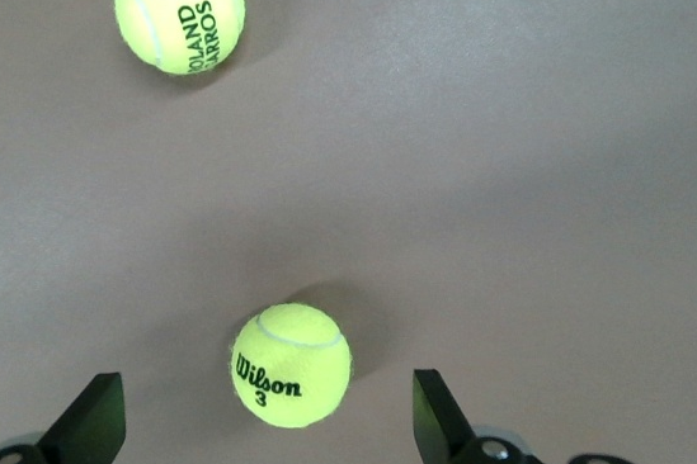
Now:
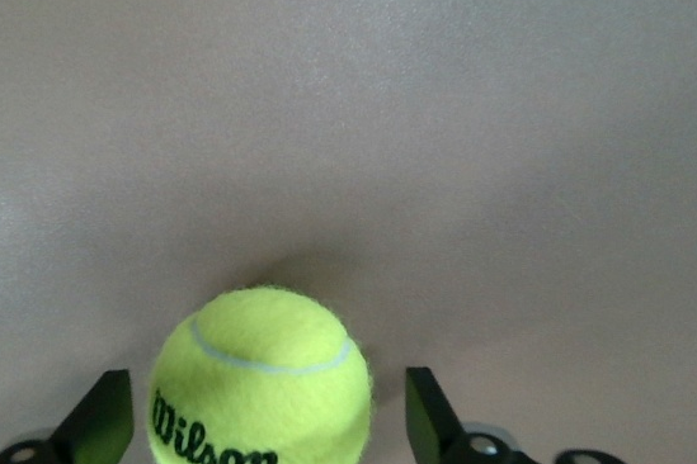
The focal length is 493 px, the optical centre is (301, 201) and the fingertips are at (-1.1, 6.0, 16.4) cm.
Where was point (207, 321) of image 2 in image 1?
[266, 318]
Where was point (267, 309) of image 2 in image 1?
[297, 315]
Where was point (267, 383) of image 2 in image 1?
[296, 350]
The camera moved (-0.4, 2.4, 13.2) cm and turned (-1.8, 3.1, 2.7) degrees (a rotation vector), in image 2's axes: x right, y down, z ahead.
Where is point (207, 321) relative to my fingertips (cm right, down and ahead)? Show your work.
Same point in image 1: (266, 318)
Lens distortion: small
With the camera's turn undone = (266, 318) rotated by (1.8, -3.1, -2.7) degrees = (245, 304)
Parallax in x = 245 - 207 = 38 px
Pixels from centre = 245 - 301 = -56 px
Depth = (focal length * move right - pixels from centre * move ahead) / parallax = (493 * (-0.4) - (-56) * 13.2) / 38 = (-197.2 - (-739.2)) / 38 = 542 / 38 = 14.3 cm
Right of the camera = (x - centre x) * depth / focal length = (207 - 301) * 14.3 / 493 = -2.7 cm
Down from the camera = (y - centre y) * depth / focal length = (321 - 201) * 14.3 / 493 = 3.5 cm
From the fingertips = (right, down, depth) - fingertips = (-2.7, 3.5, 14.3) - (-1.1, 6.0, 16.4) = (-1.6, -2.5, -2.1) cm
Between the fingers? no
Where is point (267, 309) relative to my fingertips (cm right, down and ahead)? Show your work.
Same point in image 1: (297, 315)
Lens distortion: small, but the point shifts too little to triangulate reliably
Depth ≈ 14.6 cm
Right of the camera = (x - centre x) * depth / focal length = (267 - 301) * 14.6 / 493 = -1.0 cm
Down from the camera = (y - centre y) * depth / focal length = (309 - 201) * 14.6 / 493 = 3.2 cm
From the fingertips = (right, down, depth) - fingertips = (-1.0, 3.2, 14.6) - (-1.1, 6.0, 16.4) = (0.1, -2.8, -1.8) cm
Between the fingers? no
